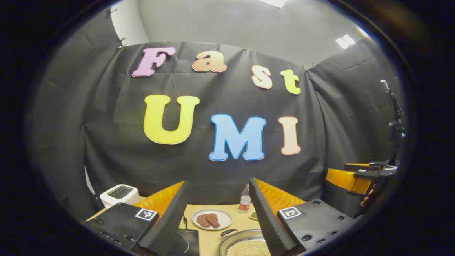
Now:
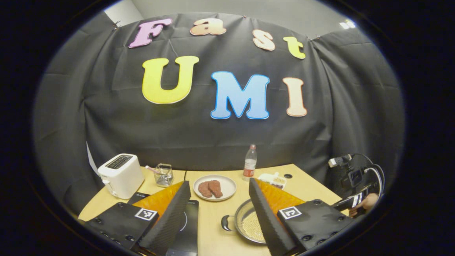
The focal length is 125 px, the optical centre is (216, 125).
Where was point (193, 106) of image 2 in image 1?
[192, 147]
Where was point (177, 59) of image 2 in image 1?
[178, 99]
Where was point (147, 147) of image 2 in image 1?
[147, 182]
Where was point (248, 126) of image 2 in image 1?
[244, 167]
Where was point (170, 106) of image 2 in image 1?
[171, 146]
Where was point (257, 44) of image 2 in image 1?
[255, 83]
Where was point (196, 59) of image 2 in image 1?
[197, 101]
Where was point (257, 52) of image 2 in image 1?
[255, 91]
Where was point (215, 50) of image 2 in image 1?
[215, 90]
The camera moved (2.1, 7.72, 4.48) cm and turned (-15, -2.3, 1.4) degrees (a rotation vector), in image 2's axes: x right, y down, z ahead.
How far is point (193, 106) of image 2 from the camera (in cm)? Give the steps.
Same point in image 1: (192, 147)
Lens distortion: small
With the camera's turn undone = (192, 147) rotated by (15, 2.3, -1.4) degrees = (198, 114)
Parallax in y = 114 − 106 = 8 px, too small to triangulate
Estimated depth ≈ 66.0 cm
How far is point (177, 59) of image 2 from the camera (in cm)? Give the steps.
Same point in image 1: (178, 99)
Lens distortion: too large to triangulate
Estimated depth ≈ 59.8 cm
